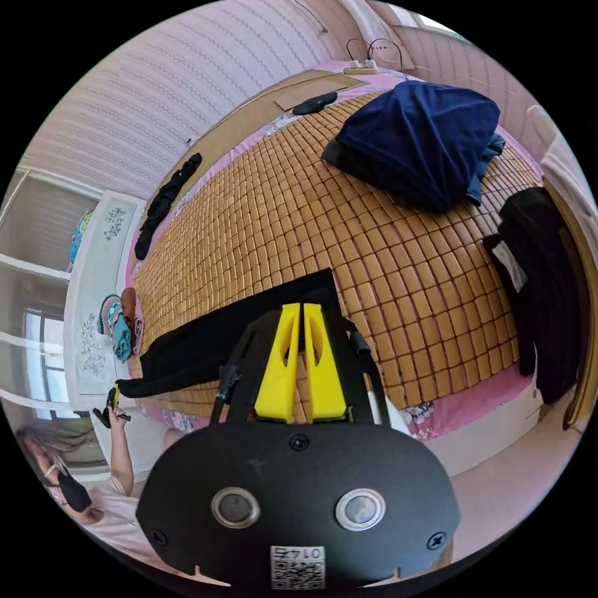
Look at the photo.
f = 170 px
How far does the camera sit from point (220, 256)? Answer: Looks like 42.7 cm.
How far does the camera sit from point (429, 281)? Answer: Looks like 21.4 cm.
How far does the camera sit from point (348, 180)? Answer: Looks like 28.9 cm.
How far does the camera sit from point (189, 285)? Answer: Looks like 48.6 cm.
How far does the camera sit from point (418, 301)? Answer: Looks like 21.9 cm.
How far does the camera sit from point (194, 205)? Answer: Looks like 56.8 cm.
